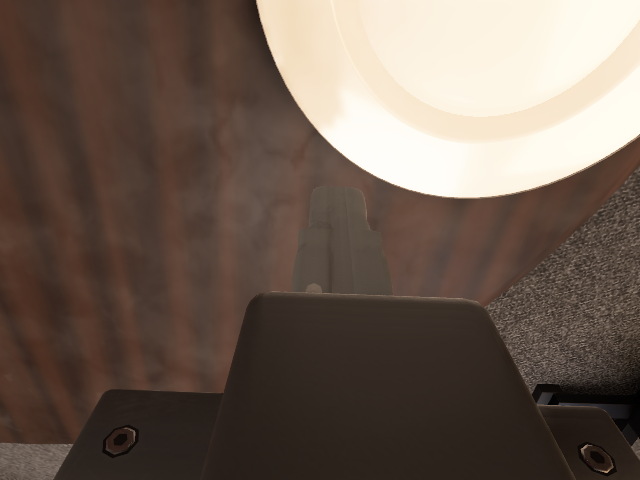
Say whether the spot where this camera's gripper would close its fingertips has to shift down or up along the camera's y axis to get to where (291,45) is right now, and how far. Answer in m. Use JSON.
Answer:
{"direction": "up", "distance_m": 0.088}

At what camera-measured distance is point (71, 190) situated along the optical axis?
0.866ft

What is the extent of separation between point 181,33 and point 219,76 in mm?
28

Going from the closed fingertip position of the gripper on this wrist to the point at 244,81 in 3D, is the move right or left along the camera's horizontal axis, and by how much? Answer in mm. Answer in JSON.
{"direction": "left", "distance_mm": 51}

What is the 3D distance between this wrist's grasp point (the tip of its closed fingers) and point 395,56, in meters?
0.11

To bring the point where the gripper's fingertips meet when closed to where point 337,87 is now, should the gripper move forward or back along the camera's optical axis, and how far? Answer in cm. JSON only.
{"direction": "forward", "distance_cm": 5.2}

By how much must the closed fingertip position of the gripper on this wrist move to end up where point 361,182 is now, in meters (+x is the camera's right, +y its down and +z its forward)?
(0.021, -0.023, 0.094)

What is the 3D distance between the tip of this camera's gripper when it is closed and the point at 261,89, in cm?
10.5

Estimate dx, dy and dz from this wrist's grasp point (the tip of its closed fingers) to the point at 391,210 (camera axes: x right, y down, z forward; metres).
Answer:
(0.043, -0.005, 0.105)

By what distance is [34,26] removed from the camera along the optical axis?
213mm

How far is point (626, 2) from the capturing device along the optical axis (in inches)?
8.06

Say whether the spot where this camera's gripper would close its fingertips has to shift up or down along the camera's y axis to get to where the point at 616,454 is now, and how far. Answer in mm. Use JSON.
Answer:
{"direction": "down", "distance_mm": 46}

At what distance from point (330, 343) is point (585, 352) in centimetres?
120.7

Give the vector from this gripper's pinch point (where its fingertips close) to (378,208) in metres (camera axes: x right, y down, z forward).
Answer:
(0.034, -0.007, 0.105)

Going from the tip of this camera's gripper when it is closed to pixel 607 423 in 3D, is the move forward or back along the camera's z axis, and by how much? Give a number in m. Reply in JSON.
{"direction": "back", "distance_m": 0.108}

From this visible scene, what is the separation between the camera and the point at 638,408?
1021 millimetres

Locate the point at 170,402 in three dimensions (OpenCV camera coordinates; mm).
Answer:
(-23, 25, 61)

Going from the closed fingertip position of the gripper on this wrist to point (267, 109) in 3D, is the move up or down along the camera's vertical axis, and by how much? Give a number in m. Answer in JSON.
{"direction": "up", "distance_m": 0.064}

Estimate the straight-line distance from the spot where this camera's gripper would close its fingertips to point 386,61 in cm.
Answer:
10.3

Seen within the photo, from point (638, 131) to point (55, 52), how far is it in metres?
0.34
